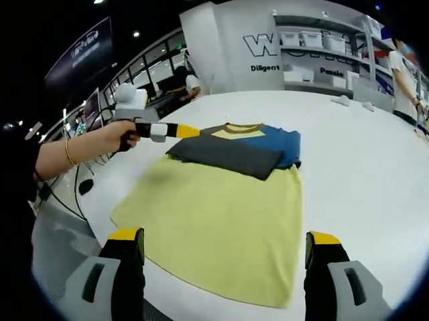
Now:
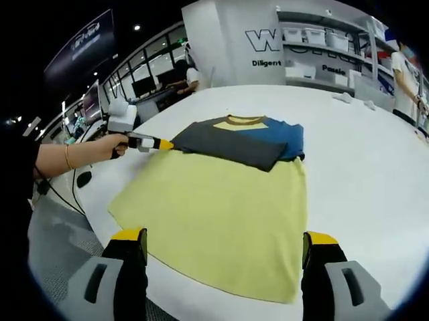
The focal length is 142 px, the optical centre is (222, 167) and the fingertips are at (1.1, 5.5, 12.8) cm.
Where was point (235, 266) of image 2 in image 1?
[231, 272]
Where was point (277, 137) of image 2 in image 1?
[274, 145]
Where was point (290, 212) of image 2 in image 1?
[285, 219]
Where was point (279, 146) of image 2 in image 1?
[276, 154]
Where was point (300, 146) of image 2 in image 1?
[297, 153]
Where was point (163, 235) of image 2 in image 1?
[164, 241]
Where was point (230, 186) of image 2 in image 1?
[227, 194]
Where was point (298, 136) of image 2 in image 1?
[295, 143]
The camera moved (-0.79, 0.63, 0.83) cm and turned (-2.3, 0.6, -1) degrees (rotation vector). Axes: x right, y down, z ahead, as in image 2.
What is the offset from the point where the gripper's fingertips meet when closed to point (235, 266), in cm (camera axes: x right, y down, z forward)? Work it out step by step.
In image 1: (231, 272)
Lens distortion: too large to triangulate
Estimated depth ≈ 13.6 cm
Right of the camera ≈ 1.6 cm
Down from the camera ≈ 11.7 cm
Offset = (right, down, depth) - fingertips = (1.6, 11.7, 13.6) - (1.1, 5.5, 12.8) = (0.5, 6.2, 0.8) cm
Between the fingers? no
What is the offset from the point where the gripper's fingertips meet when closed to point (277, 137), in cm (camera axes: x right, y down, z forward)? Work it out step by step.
In image 1: (274, 145)
Lens distortion: small
Corrected for the turn = (274, 145) rotated by (2.3, -0.6, 1) degrees = (273, 140)
Disparity in x = 273 - 277 = -4 px, too small to triangulate
Estimated depth ≈ 30.8 cm
Right of the camera ≈ 13.0 cm
Down from the camera ≈ -7.0 cm
Offset = (right, down, depth) - fingertips = (13.0, -7.0, 30.8) - (1.1, 5.5, 12.8) = (11.9, -12.5, 18.0) cm
Between the fingers? no
